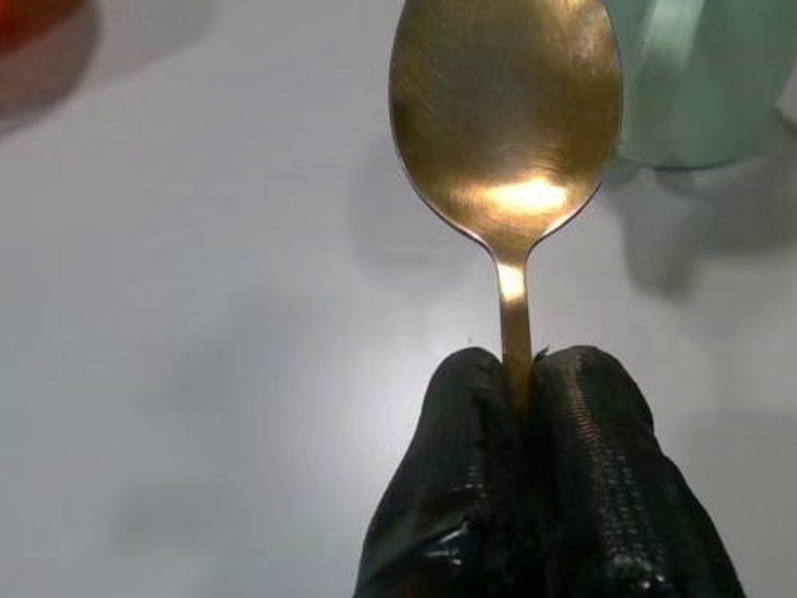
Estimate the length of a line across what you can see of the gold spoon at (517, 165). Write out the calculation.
Physical size ≈ 3.6 cm
Edge pixels: (403, 165), (602, 165)
Size in pixels = 602 - 403 = 199 px
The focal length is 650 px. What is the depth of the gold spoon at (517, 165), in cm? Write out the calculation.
Distance from the camera = focal length × physical size / size in pixels = 650 × 3.6 / 199 = 11.8 cm
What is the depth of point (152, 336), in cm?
18.3
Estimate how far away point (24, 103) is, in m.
0.251
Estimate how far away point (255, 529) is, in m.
0.149
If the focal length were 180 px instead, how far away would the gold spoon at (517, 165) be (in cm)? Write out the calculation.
Distance from the camera = focal length × physical size / size in pixels = 180 × 3.6 / 199 = 3.3 cm
